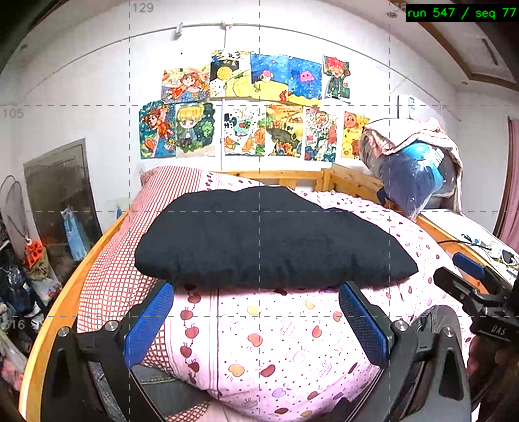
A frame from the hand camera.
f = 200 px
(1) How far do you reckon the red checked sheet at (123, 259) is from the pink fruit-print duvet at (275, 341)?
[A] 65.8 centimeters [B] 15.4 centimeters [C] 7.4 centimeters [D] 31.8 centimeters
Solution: D
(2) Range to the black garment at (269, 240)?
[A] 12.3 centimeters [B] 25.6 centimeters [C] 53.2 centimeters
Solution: B
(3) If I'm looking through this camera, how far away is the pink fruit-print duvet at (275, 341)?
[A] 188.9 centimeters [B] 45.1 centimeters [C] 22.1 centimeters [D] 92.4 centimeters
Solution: C
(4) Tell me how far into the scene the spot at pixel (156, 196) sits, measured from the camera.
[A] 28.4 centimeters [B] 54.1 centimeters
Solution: B
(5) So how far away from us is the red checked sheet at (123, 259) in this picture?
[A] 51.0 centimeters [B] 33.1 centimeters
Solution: B
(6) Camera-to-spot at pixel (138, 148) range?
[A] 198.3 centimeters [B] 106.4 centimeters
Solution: B
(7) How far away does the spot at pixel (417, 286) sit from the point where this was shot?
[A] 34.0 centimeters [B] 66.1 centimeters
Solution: A
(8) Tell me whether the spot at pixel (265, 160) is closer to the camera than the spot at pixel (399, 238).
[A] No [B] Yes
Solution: A
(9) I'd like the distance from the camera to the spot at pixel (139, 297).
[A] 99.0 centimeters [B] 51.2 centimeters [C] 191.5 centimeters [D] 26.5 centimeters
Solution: D
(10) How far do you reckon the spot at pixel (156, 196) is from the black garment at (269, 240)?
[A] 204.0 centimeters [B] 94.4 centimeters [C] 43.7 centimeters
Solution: C
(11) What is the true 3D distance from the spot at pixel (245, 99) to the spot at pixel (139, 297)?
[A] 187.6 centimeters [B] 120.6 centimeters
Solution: B
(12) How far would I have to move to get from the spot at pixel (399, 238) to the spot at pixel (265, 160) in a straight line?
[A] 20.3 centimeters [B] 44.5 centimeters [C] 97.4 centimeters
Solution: C
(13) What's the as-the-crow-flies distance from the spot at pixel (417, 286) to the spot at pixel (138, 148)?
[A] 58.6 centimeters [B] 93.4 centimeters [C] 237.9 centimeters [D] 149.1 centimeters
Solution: D
